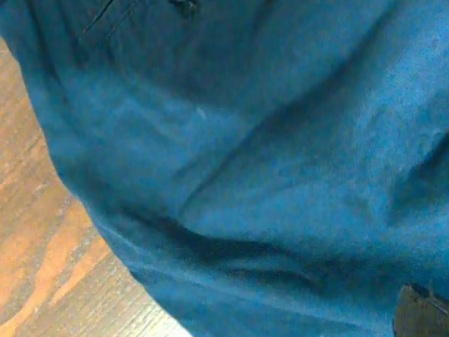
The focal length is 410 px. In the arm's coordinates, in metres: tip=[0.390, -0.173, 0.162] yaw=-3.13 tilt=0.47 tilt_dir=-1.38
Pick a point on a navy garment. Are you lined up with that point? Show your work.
Navy garment: pixel (315, 104)
Going straight down, the gripper lands at: (212, 245)
Offset right in the picture ≈ 0.047 m
Offset up in the picture ≈ 0.067 m
Picture right, in the arm's axes = (cos(yaw), sin(yaw)) = (cos(-3.13), sin(-3.13)) = (-1.000, -0.012)
Picture up, in the arm's axes = (-sin(yaw), cos(yaw)) = (0.012, -1.000)
Move = offset right × picture right + offset up × picture up = 0.047 × (-1.000, -0.012) + 0.067 × (0.012, -1.000) = (-0.046, -0.068) m
Target = tip + move = (0.390, -0.173) + (-0.046, -0.068) = (0.344, -0.241) m
Distance to move = √((-0.046)² + (-0.068)²) = 0.082 m
Lined up (within 0.02 m)? 0.082 ≥ 0.02, so no
